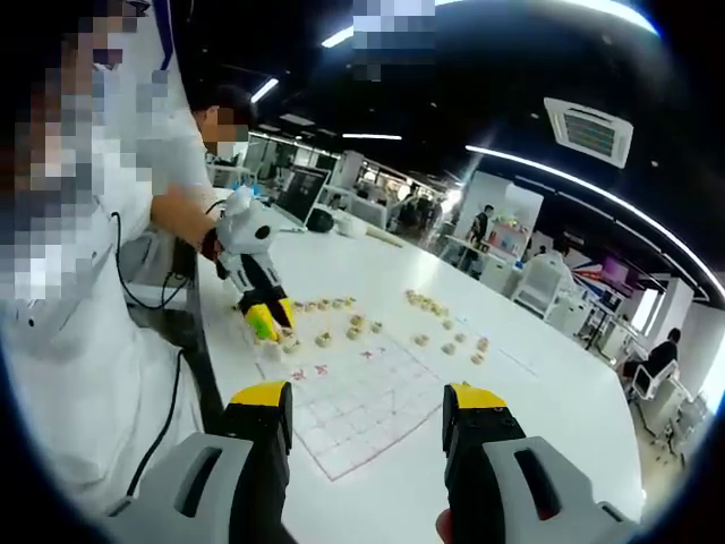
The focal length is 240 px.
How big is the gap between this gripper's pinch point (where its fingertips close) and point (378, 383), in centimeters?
21.3

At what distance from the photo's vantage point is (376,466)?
0.631 ft

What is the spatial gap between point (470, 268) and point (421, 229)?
1.638 meters

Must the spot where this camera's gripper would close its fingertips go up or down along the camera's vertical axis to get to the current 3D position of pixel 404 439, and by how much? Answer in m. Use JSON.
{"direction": "down", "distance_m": 0.137}

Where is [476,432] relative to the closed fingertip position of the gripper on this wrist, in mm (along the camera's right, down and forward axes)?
(28, -1, -63)

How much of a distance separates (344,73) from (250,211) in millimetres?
3664

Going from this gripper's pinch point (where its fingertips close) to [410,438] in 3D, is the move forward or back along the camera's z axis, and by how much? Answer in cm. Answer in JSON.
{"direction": "forward", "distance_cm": 11.1}

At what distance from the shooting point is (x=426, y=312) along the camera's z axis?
0.598 meters

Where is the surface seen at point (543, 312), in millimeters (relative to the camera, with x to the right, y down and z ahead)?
(1924, 382, 2074)

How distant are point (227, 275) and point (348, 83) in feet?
12.907

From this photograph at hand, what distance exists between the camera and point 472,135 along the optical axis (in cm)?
325.1

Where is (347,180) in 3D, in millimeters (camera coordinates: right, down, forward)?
(-425, -2176, 5118)

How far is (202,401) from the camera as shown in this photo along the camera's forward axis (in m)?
0.240

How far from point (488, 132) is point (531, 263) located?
2231mm

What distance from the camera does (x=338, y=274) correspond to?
0.650 m

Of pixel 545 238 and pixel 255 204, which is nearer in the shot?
pixel 255 204

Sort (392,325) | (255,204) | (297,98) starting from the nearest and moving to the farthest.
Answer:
(255,204) < (392,325) < (297,98)

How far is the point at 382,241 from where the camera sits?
127.5 centimetres

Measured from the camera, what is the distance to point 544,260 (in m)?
2.118

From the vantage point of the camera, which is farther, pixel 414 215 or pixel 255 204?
pixel 414 215

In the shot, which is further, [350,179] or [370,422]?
[350,179]

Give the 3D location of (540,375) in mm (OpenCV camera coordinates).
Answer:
(432, 244, 440)

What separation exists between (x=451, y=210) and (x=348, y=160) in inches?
100.90

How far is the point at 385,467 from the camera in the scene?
0.633 feet

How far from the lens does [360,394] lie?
28.8 centimetres

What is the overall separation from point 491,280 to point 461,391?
348.5cm

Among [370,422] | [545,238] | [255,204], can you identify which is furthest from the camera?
[545,238]
